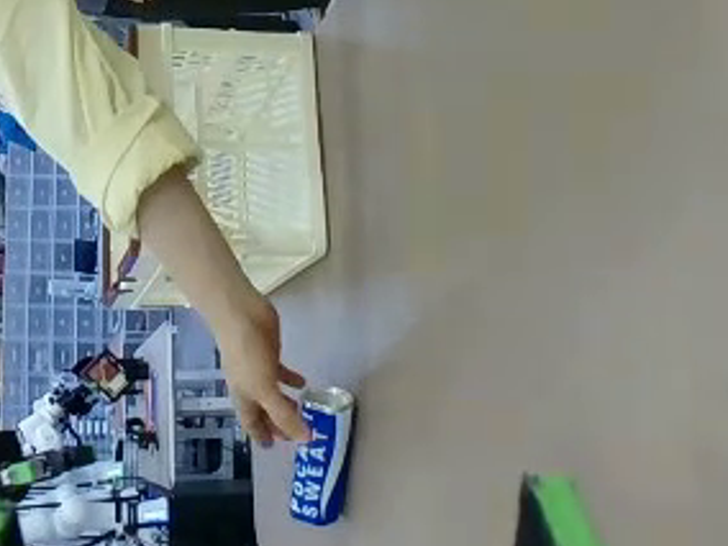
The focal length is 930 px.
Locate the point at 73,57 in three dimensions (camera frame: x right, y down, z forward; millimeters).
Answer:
(-238, -179, 732)

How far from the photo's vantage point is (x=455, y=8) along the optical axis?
78.1 centimetres

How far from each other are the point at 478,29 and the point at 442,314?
0.249m

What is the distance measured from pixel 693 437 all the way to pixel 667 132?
162 mm

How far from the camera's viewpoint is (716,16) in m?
0.442

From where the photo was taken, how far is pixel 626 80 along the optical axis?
531 mm

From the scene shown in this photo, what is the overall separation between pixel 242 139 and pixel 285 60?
9.9 cm

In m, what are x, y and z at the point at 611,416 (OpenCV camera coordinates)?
(0.152, 0.087, 0.553)

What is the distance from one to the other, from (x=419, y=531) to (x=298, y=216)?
1.079 ft

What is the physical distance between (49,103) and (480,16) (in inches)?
14.35

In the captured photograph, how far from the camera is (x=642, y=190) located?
0.521 m

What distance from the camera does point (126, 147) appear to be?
75.9 centimetres

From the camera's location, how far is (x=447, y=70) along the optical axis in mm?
808

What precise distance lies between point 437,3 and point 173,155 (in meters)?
0.275

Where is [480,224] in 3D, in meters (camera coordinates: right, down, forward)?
(0.096, -0.038, 0.753)

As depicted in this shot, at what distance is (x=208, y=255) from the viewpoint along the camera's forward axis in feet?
2.647

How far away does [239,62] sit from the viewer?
91.4 cm

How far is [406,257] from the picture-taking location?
89.5 cm
